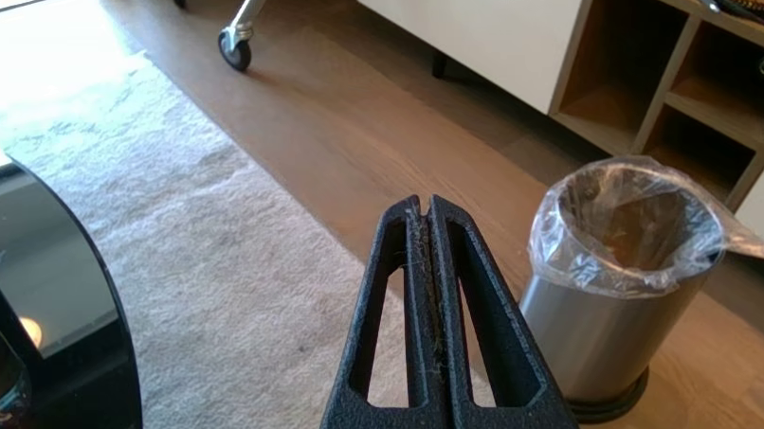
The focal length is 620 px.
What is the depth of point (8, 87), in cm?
140.8
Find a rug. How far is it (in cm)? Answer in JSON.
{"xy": [238, 277], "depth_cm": 105.2}
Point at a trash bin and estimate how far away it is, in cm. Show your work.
Position in the image: (633, 233)
Opposite edges: (546, 195), (672, 325)
Size in pixels = √((672 − 546)² + (325 − 195)²) = 181 px
Actual size ≈ 22.1 cm
Distance from the camera = focal length × actual size / size in pixels = 620 × 22.1 / 181 = 75.7 cm
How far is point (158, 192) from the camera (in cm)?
118.7
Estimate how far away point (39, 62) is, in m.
1.480
